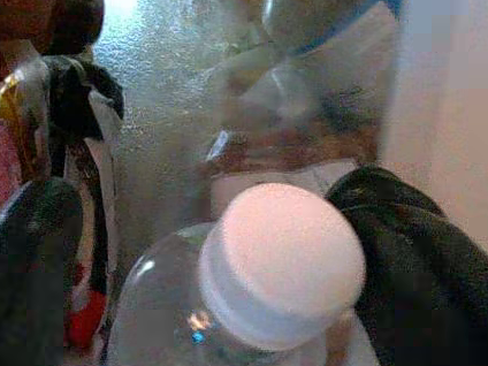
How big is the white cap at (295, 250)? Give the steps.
Physical size ≈ 2.9 cm
Endpoints: (215, 318), (340, 213)
Size in pixels = √((340 - 215)² + (318 - 213)²) = 163 px
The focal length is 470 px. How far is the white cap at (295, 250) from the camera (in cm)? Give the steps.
Distance = focal length × physical size / size in pixels = 470 × 2.9 / 163 = 8.4 cm
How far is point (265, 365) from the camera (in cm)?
10.4
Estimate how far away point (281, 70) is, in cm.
25.5
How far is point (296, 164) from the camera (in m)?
0.239
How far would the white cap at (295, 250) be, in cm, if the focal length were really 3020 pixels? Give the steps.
Distance = focal length × physical size / size in pixels = 3020 × 2.9 / 163 = 53.7 cm
